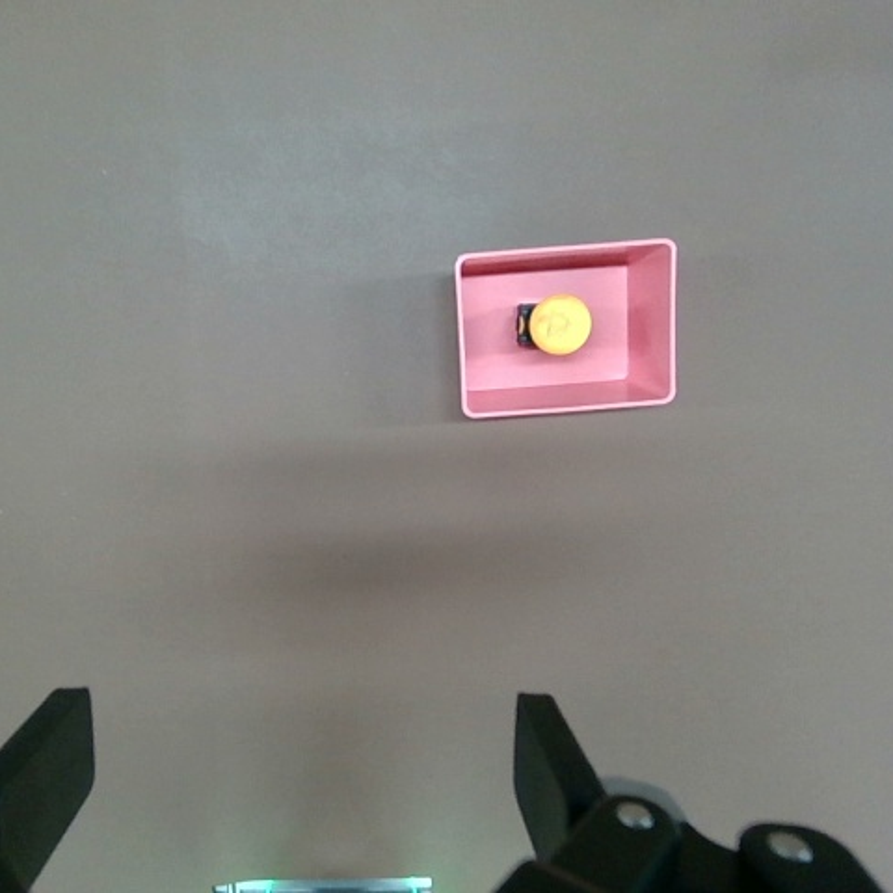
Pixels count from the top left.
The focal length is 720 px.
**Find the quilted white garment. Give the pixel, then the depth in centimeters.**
I can't answer that: there isn't a quilted white garment in the photo.

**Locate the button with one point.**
[562, 324]

